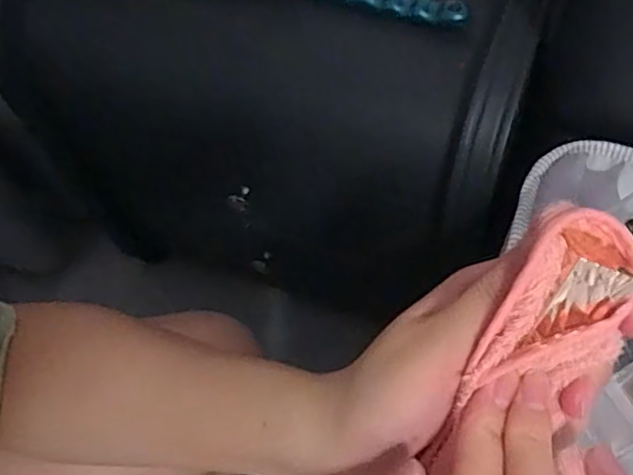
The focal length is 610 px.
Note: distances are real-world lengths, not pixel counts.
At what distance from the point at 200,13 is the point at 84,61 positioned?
15.7cm

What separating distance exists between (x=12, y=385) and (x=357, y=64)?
396 millimetres

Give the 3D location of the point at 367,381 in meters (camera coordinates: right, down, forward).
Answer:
(0.018, 0.048, 0.207)

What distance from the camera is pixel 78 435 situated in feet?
1.038

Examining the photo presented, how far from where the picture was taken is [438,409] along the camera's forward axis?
19.5cm

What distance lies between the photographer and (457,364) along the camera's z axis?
190mm

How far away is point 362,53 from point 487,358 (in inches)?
17.20

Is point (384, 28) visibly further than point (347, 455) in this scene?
Yes

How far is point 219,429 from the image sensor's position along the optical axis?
0.255 meters

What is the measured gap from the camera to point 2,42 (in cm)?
66.8

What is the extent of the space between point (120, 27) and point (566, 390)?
1.942 feet

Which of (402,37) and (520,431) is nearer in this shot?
(520,431)

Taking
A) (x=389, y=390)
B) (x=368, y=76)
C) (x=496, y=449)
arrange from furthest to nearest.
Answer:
(x=368, y=76), (x=389, y=390), (x=496, y=449)

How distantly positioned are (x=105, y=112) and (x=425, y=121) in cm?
35.9

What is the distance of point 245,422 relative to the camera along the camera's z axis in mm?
240

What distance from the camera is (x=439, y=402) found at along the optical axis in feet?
0.637

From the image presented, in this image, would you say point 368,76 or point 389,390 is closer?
point 389,390

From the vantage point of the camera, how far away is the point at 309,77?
0.614 meters

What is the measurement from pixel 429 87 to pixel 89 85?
0.374m

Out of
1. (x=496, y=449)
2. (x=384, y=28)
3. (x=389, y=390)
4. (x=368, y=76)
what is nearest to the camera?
(x=496, y=449)

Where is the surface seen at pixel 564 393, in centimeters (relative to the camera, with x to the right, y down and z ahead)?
(7.8, 4.9, 18.5)

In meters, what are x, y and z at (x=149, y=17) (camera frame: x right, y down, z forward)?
(-0.163, -0.220, 0.620)

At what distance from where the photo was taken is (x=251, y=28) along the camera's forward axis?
59.3cm
